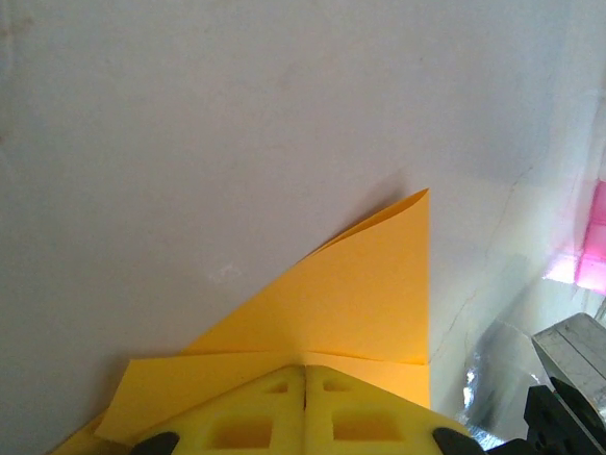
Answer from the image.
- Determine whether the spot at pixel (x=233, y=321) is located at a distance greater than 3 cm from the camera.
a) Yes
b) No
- a
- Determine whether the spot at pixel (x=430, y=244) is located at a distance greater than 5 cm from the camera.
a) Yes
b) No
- a
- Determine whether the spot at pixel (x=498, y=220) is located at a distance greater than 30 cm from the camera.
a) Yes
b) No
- b
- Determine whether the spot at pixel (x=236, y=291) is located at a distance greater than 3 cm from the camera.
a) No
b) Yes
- b
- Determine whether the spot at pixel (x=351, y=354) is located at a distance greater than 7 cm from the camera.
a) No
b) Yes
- b
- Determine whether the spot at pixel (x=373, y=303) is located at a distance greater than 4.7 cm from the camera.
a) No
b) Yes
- b
